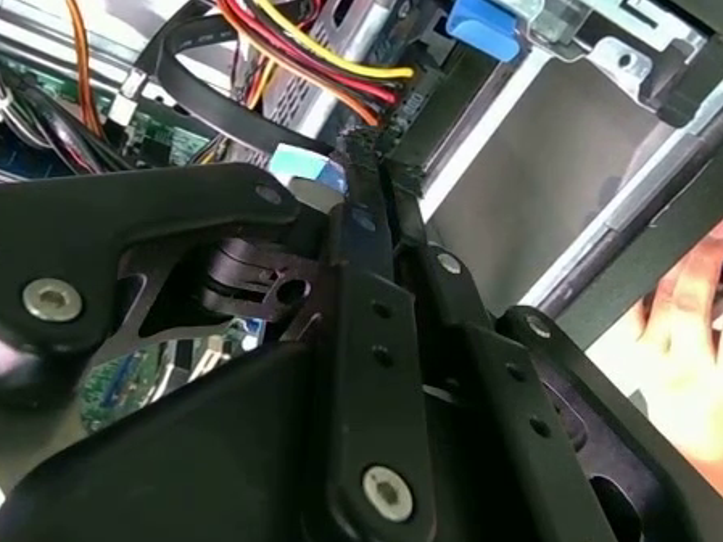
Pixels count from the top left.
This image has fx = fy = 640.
From where this photo was taken, how far away is the spot at (x=264, y=365)? about 8.3 cm
Is the spot at (x=316, y=221) nearer to the camera than the spot at (x=453, y=462), or the other way round? the spot at (x=453, y=462)
Please compare the spot at (x=461, y=478) and the spot at (x=657, y=412) and say which is nearer to the camera. the spot at (x=461, y=478)
